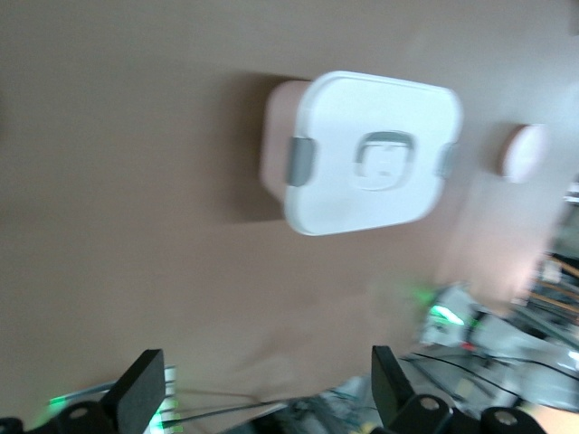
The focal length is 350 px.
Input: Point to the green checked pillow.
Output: I can't tell, because I don't see any green checked pillow.
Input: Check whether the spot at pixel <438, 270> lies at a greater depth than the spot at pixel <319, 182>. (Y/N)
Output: Y
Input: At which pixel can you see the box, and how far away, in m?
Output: <372, 148>, 0.530 m
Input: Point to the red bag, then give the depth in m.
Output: This photo doesn't show any red bag.
